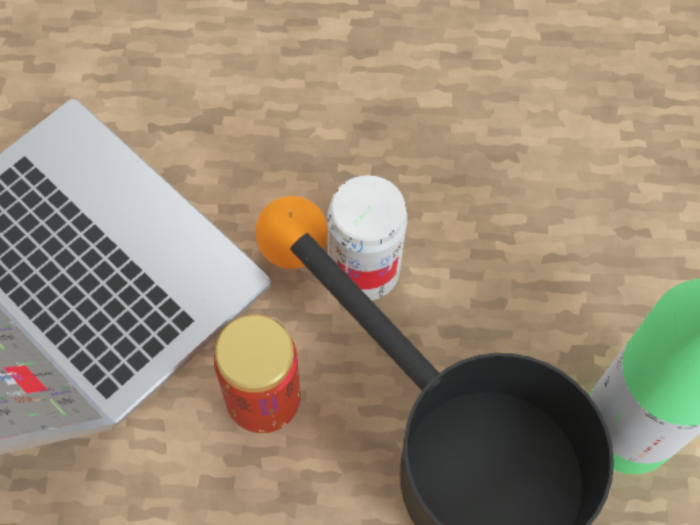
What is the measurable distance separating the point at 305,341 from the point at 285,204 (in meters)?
0.132

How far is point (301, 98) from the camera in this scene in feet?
3.611

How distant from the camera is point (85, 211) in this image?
102.4 cm

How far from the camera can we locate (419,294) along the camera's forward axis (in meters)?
1.005

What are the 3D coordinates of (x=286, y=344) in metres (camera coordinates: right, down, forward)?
(-0.052, 0.067, 0.842)

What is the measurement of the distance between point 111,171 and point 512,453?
0.487 metres

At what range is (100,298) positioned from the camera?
98.3cm

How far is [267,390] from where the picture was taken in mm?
841

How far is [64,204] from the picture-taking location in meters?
1.027

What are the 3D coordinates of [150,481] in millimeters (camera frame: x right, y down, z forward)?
(-181, 199, 922)

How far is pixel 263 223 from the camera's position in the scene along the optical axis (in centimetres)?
97.3

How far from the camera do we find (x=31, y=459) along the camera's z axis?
3.043ft

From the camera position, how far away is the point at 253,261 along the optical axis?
3.297 ft

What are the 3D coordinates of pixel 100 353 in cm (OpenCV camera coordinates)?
(-23.6, 8.6, 95.9)

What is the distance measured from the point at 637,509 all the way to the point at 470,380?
184mm
